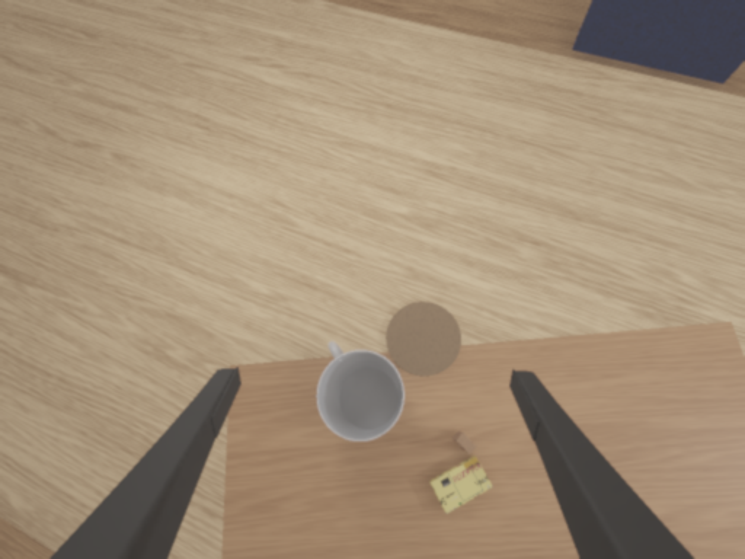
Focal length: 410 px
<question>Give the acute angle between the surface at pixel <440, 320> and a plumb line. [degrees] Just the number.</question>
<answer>90</answer>
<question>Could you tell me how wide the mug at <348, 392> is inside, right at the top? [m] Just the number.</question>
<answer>0.095</answer>
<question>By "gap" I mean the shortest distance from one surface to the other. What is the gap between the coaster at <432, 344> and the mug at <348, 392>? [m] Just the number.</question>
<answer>0.017</answer>
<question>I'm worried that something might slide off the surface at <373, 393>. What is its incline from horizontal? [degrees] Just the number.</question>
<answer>0</answer>
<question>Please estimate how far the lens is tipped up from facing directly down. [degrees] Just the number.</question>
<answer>20</answer>
